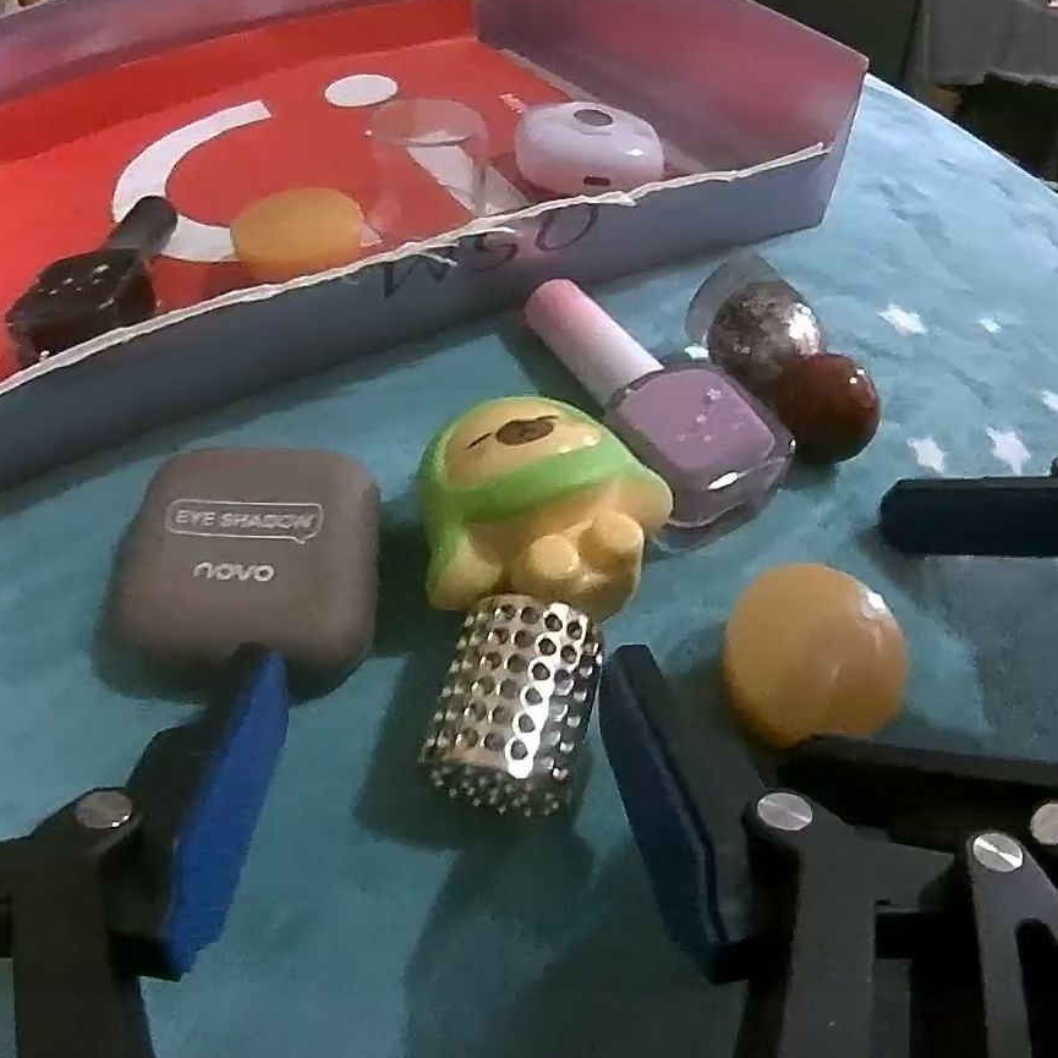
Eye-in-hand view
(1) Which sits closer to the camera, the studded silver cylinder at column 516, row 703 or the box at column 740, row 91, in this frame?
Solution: The studded silver cylinder is the nearer one.
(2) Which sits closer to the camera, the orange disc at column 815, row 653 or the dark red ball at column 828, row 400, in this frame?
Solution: The orange disc is the nearer one.
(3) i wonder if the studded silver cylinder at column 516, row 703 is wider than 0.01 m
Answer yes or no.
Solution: Yes.
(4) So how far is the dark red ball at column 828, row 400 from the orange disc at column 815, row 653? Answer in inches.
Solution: Approximately 2.6 in.
